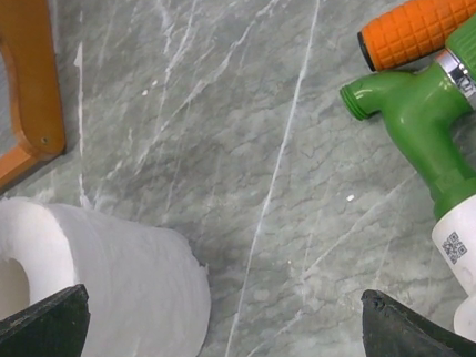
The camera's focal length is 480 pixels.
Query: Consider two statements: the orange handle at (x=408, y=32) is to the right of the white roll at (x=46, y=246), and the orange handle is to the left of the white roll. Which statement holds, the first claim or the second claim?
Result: The first claim.
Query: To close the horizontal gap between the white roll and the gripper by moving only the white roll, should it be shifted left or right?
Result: Right.
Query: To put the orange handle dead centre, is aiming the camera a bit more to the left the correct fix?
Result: No.
